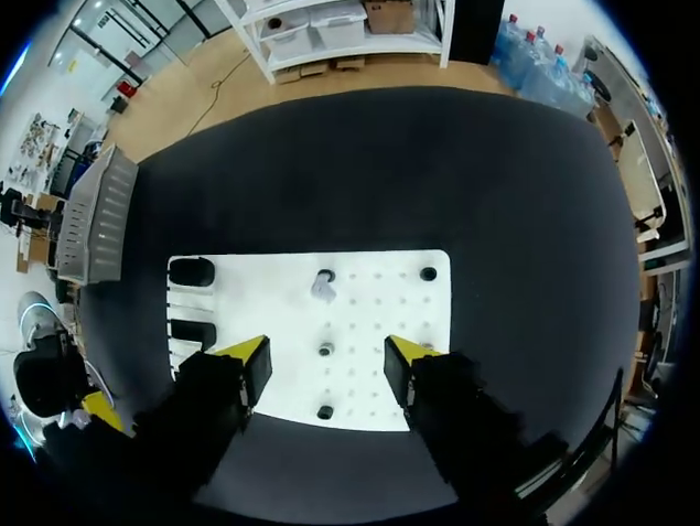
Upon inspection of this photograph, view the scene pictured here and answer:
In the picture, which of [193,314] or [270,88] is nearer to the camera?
[193,314]

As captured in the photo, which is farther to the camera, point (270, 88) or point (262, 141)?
point (270, 88)

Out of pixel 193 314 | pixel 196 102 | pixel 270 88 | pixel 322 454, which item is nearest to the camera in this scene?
pixel 322 454

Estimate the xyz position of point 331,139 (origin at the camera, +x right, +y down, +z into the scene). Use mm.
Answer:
(-18, -124, 210)

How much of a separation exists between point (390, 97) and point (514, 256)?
0.207m

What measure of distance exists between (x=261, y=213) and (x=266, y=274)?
0.061 m

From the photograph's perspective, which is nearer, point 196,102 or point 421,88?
point 421,88

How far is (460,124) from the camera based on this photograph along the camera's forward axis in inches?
7.60

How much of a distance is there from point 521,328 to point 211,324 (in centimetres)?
29.2

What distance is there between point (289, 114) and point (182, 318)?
26.5 cm

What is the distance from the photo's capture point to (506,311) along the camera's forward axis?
168 millimetres

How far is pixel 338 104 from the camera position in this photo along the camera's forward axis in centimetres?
21.7

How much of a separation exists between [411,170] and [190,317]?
0.270 m

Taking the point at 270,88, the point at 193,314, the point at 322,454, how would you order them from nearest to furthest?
the point at 322,454 → the point at 193,314 → the point at 270,88

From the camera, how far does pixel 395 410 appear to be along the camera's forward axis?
167 mm

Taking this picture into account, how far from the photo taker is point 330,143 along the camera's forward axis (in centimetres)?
21.0

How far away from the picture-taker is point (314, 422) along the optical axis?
0.175 metres

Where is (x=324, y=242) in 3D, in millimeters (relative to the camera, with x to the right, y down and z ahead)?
(-22, -18, 198)

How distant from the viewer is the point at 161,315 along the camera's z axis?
8.67 inches

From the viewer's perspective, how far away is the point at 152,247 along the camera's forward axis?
23.5cm

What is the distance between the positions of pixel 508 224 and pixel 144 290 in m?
0.439

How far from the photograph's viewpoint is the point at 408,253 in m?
0.181

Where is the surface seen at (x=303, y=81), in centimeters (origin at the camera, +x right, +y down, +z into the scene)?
(-27.6, -115.3, 112.6)
